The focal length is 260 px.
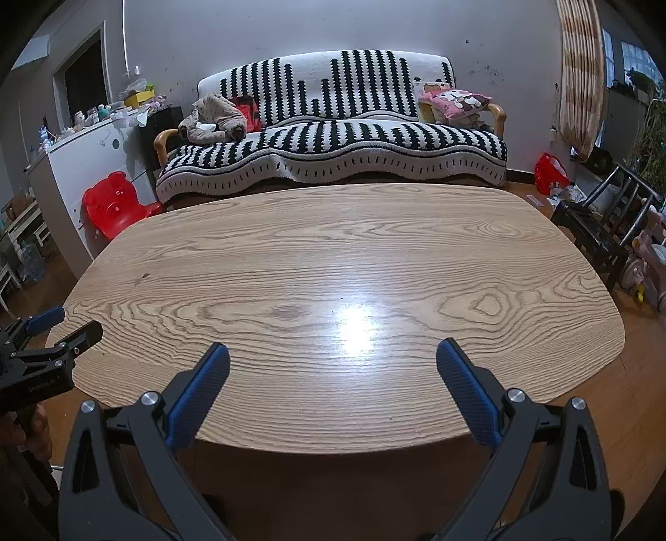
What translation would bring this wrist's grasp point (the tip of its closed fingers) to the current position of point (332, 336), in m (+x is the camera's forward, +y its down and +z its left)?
(0.150, 0.034, 0.003)

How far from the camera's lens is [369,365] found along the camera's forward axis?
0.249m

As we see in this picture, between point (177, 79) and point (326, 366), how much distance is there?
201.5 cm

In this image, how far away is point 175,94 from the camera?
3.944 feet

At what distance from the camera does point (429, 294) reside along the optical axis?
31.2 cm

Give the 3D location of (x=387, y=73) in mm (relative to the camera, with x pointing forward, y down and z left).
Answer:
(1116, -1147, -308)

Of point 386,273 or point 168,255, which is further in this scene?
point 168,255

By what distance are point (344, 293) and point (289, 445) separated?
0.197m

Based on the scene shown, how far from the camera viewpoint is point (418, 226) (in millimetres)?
430

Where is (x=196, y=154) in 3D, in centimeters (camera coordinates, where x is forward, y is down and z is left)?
(95.2, -53.8, 62.7)

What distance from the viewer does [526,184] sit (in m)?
1.649

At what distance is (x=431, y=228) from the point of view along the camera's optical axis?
424mm

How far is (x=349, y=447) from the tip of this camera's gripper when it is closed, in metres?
0.131

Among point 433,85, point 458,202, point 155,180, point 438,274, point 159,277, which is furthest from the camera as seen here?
point 155,180

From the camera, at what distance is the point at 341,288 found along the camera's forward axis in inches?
13.14

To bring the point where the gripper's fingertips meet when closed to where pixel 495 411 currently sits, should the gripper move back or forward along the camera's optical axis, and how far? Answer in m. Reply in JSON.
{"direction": "back", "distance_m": 0.070}

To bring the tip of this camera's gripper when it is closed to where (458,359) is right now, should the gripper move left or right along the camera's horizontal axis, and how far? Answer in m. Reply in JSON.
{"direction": "right", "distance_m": 0.048}

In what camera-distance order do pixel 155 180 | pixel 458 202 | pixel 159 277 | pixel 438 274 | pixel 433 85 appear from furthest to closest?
pixel 155 180, pixel 433 85, pixel 458 202, pixel 159 277, pixel 438 274

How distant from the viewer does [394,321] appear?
288mm

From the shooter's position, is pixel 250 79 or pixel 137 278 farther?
pixel 250 79

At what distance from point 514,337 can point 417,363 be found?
0.435 feet

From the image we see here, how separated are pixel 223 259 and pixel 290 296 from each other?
0.524 ft

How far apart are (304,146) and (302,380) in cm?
91.0

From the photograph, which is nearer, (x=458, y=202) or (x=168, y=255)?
(x=168, y=255)

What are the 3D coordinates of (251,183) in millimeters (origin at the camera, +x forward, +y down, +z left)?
(974, -368, 341)

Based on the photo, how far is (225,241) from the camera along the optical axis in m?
0.444

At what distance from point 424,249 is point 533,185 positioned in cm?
215.0
